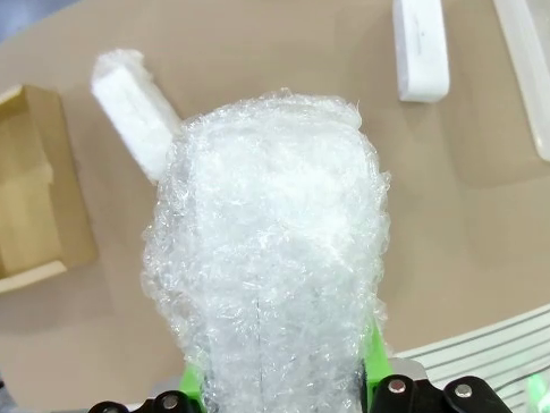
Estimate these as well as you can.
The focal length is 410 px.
### What distance is the spot at [244, 200] from the camera at?
(a) 19.7 centimetres
(b) 10.0 centimetres
(c) 38.6 centimetres
b

### What distance is the spot at [286, 15] from the camera at?
(a) 31.6 centimetres
(b) 49.7 centimetres
b

### What distance is the spot at [316, 174] from the camera at?
(a) 17.2 centimetres
(b) 10.1 centimetres
b

### What distance is the spot at [225, 296] from the camera at?
(a) 10.4 centimetres
(b) 7.1 centimetres
(c) 3.3 centimetres
(d) 4.8 centimetres
a

### What distance is the spot at [547, 380] from the camera at?
(a) 37.0 centimetres
(b) 62.4 centimetres
b

